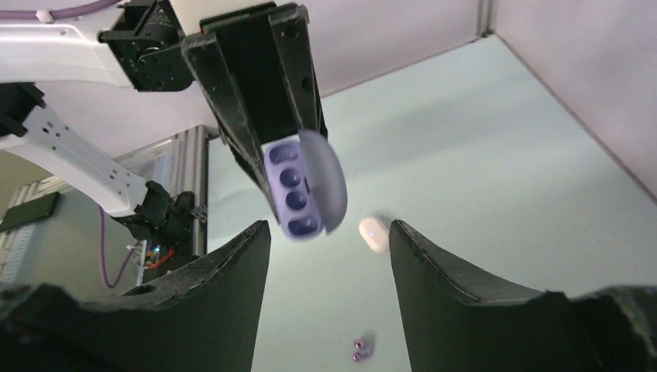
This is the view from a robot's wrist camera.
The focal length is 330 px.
Query: When you look at this picture and think about how far things are from the camera, which would you say is nearer, the spot at (27, 115) or the spot at (577, 147)?
Result: It's the spot at (27, 115).
Query: What's the range from the camera to the spot at (460, 52)? I need it in inches.
Result: Estimated at 29.0 inches.
Query: Answer this for the image: the spot at (226, 287) closer to the camera than the spot at (338, 20)? Yes or no?
Result: yes
